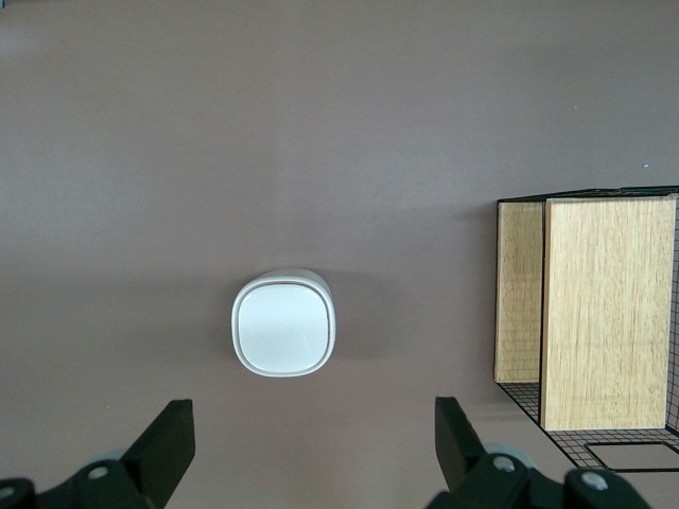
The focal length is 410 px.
Question: What's the distance from my viewpoint to the spot at pixel x=481, y=240?
Answer: 25.4 inches

Question: depth from camera for the spot at pixel x=211, y=90
Answer: 24.5 inches

Question: Straight-line distance, the spot at pixel x=82, y=168 to the spot at pixel x=417, y=358?
Answer: 24.0 inches

Question: Tell me how far into the scene the spot at pixel x=417, y=358 sits, measured from the camera.
Answer: 26.2 inches

Question: how far away is the spot at pixel x=344, y=335 from the spot at pixel x=481, y=240
Answer: 10.5 inches

Question: Give me the depth of the spot at pixel x=82, y=168.
Answer: 24.8 inches

Question: Report the depth value at the spot at pixel x=248, y=280.
Answer: 25.6 inches

Question: At what distance from the camera does the spot at pixel x=344, y=335 appear?
Answer: 26.0 inches

